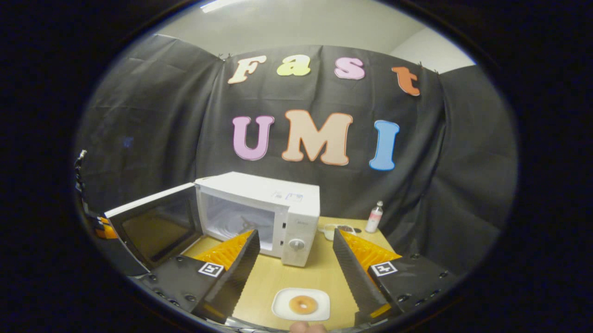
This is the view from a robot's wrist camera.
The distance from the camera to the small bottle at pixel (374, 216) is 26.1 in.
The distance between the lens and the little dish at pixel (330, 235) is 24.8 in.
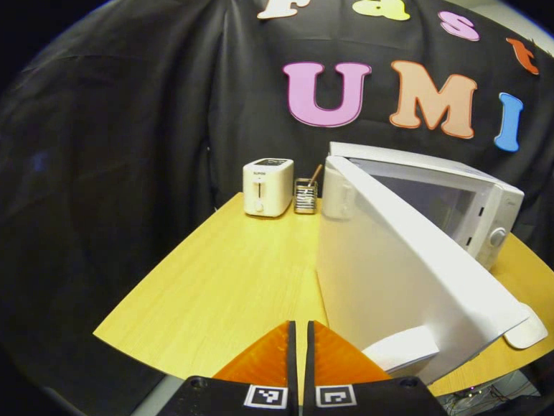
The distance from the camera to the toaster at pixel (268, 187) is 24.8 in.
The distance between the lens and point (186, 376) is 7.7 in.
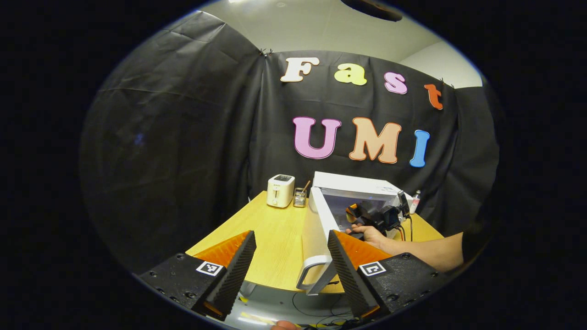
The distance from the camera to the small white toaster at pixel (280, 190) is 29.3 in.
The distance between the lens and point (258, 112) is 37.5 in.
